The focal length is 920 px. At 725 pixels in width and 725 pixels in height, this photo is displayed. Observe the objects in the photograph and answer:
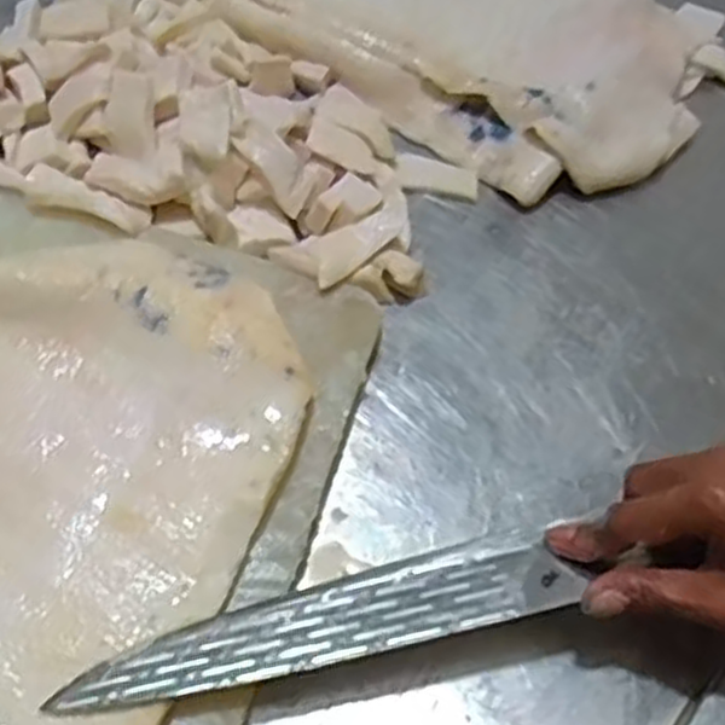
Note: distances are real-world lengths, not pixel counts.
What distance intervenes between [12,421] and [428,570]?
0.226 meters

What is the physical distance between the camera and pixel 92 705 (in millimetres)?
418

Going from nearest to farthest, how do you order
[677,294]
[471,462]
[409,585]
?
[409,585], [471,462], [677,294]

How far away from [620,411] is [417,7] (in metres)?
0.305

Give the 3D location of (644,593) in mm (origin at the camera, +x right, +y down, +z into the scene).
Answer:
(128, 105, 433)

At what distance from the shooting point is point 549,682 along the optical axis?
474mm

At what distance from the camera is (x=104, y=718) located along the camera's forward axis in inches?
16.39

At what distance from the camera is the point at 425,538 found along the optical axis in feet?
1.652

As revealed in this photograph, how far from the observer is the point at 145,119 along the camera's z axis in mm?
552

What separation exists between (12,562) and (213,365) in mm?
139

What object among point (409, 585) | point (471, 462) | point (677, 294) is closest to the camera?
point (409, 585)

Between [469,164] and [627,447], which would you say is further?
[469,164]

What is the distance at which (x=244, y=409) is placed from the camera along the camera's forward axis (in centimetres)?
48.6

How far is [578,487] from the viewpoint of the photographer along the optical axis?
0.525 metres

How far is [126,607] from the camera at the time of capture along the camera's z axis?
439 millimetres

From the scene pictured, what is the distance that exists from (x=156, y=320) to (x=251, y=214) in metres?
0.114

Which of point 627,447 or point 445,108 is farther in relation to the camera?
point 445,108

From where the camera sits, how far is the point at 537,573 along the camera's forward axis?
45.3 cm

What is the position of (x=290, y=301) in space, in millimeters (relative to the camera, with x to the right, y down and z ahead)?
(-43, -37, 546)

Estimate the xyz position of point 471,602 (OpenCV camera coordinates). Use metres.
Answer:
(0.051, 0.112, 0.445)

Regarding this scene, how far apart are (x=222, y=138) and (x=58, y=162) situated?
0.106 meters

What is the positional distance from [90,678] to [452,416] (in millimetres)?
239

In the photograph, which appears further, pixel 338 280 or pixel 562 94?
pixel 562 94
